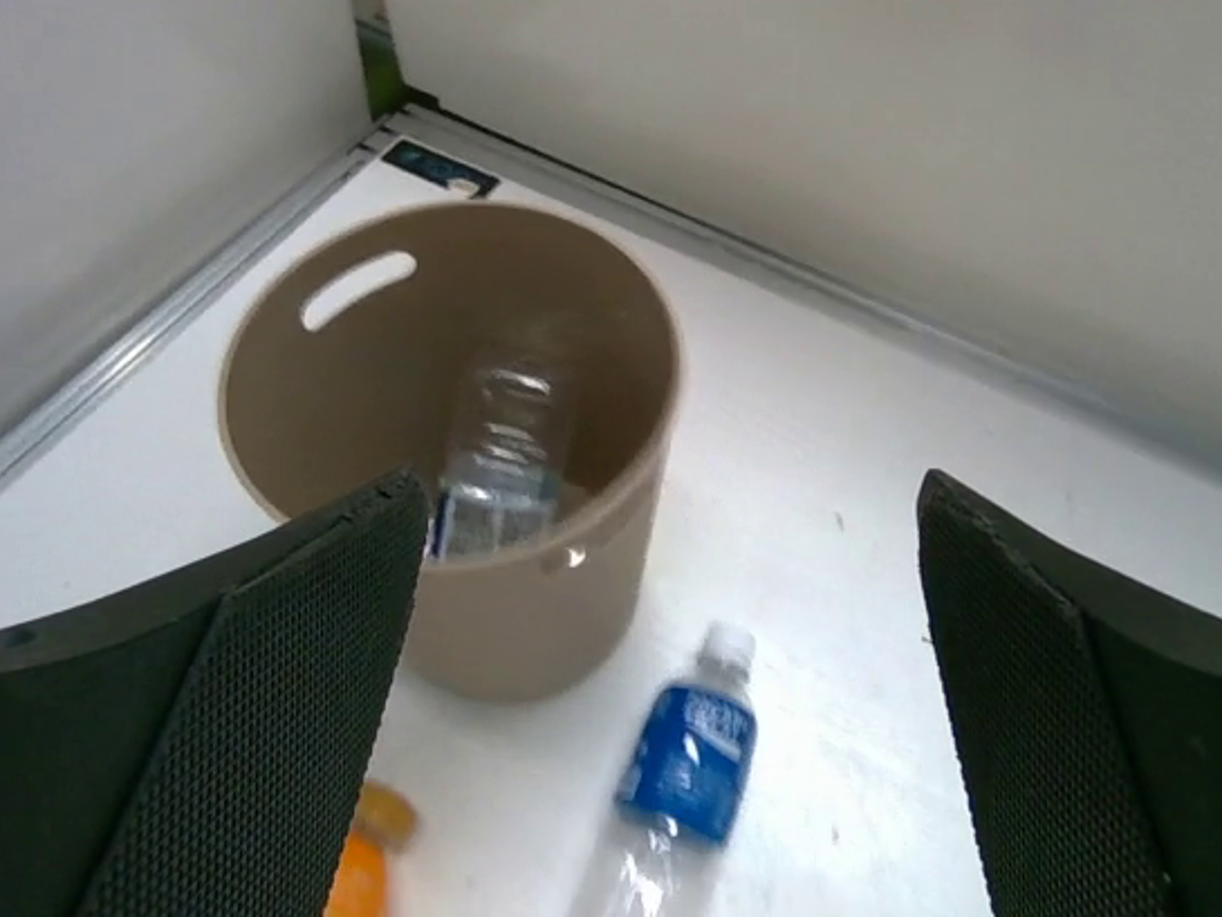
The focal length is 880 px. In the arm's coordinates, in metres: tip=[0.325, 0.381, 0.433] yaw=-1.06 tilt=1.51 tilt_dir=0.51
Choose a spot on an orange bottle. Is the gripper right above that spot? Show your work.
Orange bottle: at (384, 821)
Spot straight below the gripper: (653, 859)
Gap right in the picture: about -0.141 m
Gap up in the picture: about 0.010 m
Picture right, in the arm's axes = (cos(yaw), sin(yaw)) = (cos(-1.06), sin(-1.06)) = (0.489, -0.872)
Picture up, in the arm's axes = (-sin(yaw), cos(yaw)) = (0.872, 0.489)
Move = gap right * picture right + gap up * picture up = -0.141 * (0.489, -0.872) + 0.010 * (0.872, 0.489) = (-0.060, 0.128) m
Goal = tip + move = (0.325, 0.381) + (-0.060, 0.128) = (0.265, 0.509) m
Length of the move = sqrt((-0.060)^2 + 0.128^2) = 0.141 m
Lined up (within 0.02 m)? 0.141 >= 0.02, so no
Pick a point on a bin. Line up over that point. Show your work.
Bin: at (344, 362)
Spot straight below the gripper: (653, 859)
Gap right in the picture: about -0.161 m
Gap up in the picture: about 0.191 m
Picture right, in the arm's axes = (cos(yaw), sin(yaw)) = (cos(-1.06), sin(-1.06)) = (0.489, -0.872)
Picture up, in the arm's axes = (-sin(yaw), cos(yaw)) = (0.872, 0.489)
Move = gap right * picture right + gap up * picture up = -0.161 * (0.489, -0.872) + 0.191 * (0.872, 0.489) = (0.088, 0.234) m
Goal = tip + move = (0.325, 0.381) + (0.088, 0.234) = (0.413, 0.615) m
Length of the move = sqrt(0.088^2 + 0.234^2) = 0.250 m
Already lined up (within 0.02 m)? 0.250 >= 0.02, so no
